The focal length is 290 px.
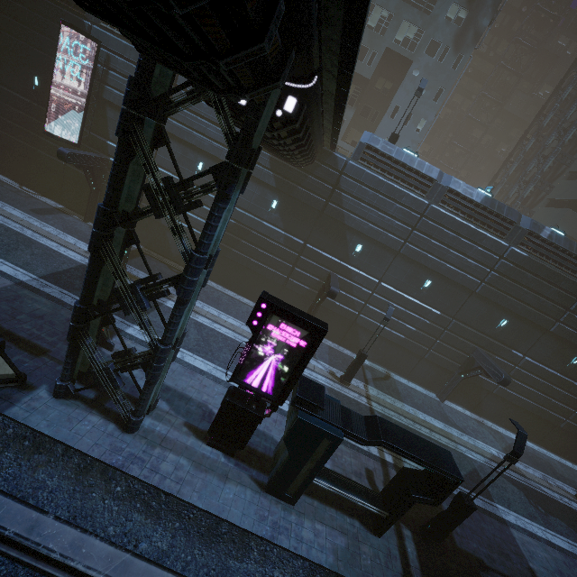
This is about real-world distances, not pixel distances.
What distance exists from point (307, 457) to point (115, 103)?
23508mm

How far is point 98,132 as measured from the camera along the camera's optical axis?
20.0 meters

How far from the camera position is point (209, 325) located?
55.5ft

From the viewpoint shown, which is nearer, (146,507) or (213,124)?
(146,507)

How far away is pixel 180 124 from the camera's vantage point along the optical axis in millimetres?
19047

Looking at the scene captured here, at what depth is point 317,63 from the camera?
290 inches

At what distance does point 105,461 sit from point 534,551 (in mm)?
18489

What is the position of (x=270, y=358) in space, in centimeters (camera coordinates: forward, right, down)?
(916, -56, 222)

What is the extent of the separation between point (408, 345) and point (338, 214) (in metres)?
11.2

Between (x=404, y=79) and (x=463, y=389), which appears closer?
(x=463, y=389)

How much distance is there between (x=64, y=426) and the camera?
8.78 meters

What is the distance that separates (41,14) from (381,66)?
99.0ft

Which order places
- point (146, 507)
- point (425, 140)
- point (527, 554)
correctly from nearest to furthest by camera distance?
point (146, 507) → point (527, 554) → point (425, 140)

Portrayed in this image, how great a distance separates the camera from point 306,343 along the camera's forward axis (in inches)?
349

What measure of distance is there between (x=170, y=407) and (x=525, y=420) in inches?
1048

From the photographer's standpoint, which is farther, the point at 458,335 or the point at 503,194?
the point at 503,194

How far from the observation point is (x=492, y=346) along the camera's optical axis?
21.0 m

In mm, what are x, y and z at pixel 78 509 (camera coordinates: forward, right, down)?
(7973, -5793, 6117)

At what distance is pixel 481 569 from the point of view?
11.1 metres

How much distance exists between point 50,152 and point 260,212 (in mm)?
15634

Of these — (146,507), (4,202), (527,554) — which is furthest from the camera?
(4,202)

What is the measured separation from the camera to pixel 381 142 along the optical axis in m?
18.7

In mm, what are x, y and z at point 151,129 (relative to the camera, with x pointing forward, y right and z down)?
(7328, -3469, -4042)
